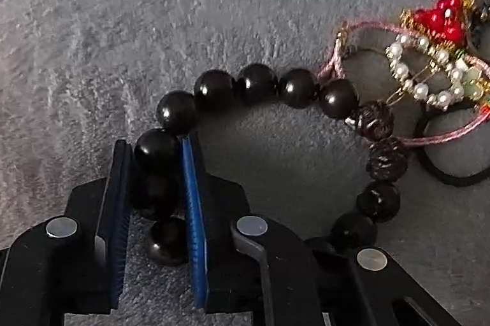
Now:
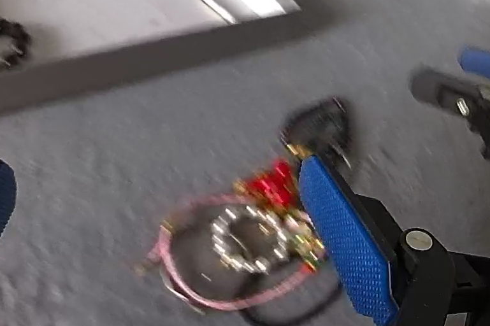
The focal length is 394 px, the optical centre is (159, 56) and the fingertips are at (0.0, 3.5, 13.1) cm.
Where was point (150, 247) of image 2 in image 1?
[323, 61]
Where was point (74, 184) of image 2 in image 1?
out of view
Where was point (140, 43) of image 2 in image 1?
out of view
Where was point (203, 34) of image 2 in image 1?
out of view
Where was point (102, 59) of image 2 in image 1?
out of view
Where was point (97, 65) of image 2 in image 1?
out of view
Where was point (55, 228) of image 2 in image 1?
[198, 31]
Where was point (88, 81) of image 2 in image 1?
out of view
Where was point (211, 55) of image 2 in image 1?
out of view
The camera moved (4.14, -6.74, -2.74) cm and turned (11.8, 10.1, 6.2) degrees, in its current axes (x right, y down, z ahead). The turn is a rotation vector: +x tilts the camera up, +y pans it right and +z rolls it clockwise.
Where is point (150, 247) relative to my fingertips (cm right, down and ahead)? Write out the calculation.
In image 1: (323, 61)
Lens distortion: too large to triangulate
Estimated depth ≈ 18.0 cm
Right of the camera ≈ -0.4 cm
Down from the camera ≈ 9.5 cm
From the fingertips = (right, down, depth) - fingertips = (-0.4, 9.5, 18.0) - (0.0, 3.5, 13.1) = (-0.4, 6.0, 4.9) cm
If I closed now, would that point be between the fingertips? no
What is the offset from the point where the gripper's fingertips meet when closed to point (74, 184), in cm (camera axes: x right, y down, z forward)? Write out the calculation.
In image 1: out of view, so can't triangulate
Estimated depth ≈ 20.6 cm
Right of the camera ≈ -4.7 cm
Down from the camera ≈ 7.0 cm
From the fingertips = (right, down, depth) - fingertips = (-4.7, 7.0, 20.6) - (0.0, 3.5, 13.1) = (-4.7, 3.5, 7.5) cm
If I closed now, would that point be between the fingertips? no
